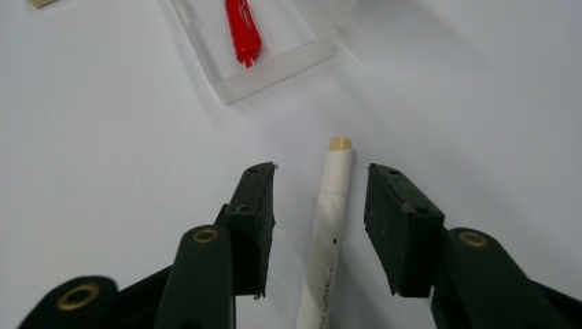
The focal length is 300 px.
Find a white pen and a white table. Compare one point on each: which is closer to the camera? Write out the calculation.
White pen: at (327, 226), depth ≈ 13.0 cm
White table: at (103, 170), depth ≈ 16.0 cm
Compare the depths: 13.0 < 16.0
Closer: white pen
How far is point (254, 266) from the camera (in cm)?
7.5
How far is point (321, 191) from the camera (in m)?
0.14
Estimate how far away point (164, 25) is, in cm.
19.6
